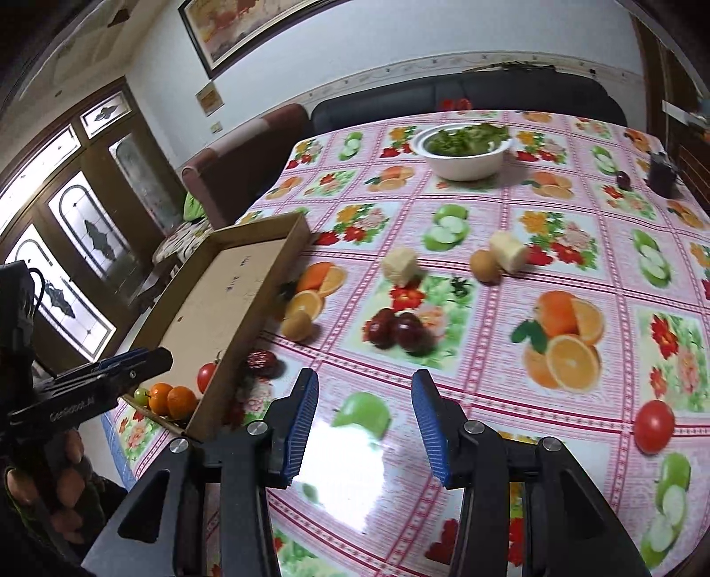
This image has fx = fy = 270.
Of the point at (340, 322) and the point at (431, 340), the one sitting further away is the point at (340, 322).
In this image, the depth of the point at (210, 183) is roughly 1138 millimeters.
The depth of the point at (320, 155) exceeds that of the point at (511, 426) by 391 millimeters.
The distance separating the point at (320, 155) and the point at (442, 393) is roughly 550 millimeters.
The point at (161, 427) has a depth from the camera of 218 millimeters.
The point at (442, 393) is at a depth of 174 millimeters.
